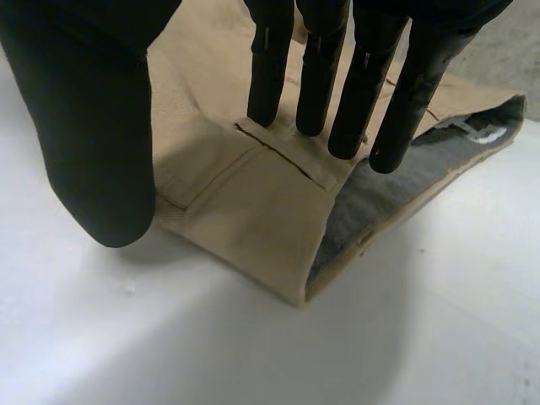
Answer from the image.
By my estimate, pixel (492, 36) is 20 inches from the camera.
The z-distance from the camera to pixel (484, 54) is 21 inches.
In this image, the depth of pixel (468, 46) is roughly 21 inches.
